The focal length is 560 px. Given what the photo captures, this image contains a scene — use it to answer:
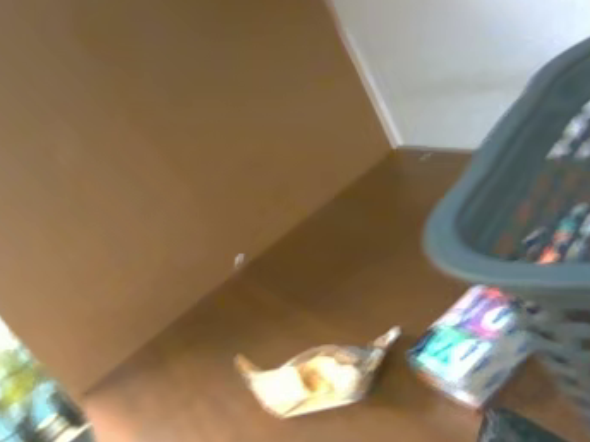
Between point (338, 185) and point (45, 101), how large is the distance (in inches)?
23.18

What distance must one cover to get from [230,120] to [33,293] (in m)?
0.464

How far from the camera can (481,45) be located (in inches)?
34.45

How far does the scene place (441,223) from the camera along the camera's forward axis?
357 millimetres

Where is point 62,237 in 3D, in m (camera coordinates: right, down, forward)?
(-0.393, 0.027, 0.891)

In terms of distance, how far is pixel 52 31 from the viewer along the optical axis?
81.9 cm

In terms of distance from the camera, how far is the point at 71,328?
93.2 cm

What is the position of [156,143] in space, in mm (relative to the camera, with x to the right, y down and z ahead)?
(-241, -136, 946)

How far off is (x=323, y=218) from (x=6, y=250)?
57.4 centimetres

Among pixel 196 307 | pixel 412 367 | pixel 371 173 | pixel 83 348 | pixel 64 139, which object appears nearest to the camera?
pixel 412 367

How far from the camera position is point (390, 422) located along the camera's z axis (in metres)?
0.614

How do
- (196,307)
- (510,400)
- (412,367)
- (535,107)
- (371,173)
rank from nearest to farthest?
(535,107), (510,400), (412,367), (196,307), (371,173)

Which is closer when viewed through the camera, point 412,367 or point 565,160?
point 565,160

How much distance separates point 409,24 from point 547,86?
55.0cm

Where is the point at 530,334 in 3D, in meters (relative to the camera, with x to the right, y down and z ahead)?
(0.137, 0.068, 0.359)

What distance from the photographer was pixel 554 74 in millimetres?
457

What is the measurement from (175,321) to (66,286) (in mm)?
218

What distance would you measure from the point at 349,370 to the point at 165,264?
0.487 m

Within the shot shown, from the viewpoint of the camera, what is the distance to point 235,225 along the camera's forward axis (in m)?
1.057

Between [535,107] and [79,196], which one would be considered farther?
[79,196]

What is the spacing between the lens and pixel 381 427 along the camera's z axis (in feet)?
2.015

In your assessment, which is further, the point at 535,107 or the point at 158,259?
the point at 158,259

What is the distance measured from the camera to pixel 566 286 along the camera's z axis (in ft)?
0.922
